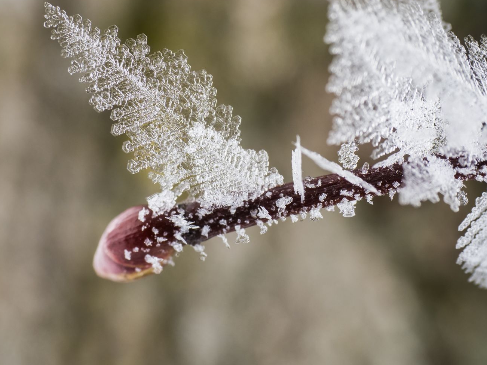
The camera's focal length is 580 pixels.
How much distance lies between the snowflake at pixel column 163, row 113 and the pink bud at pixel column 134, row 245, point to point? 0.8 cm
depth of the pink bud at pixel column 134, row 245 3.0 cm
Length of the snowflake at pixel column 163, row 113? 1.6 cm
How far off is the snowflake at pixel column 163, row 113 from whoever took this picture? 3.3 cm
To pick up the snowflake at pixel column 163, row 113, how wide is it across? 0.7 cm
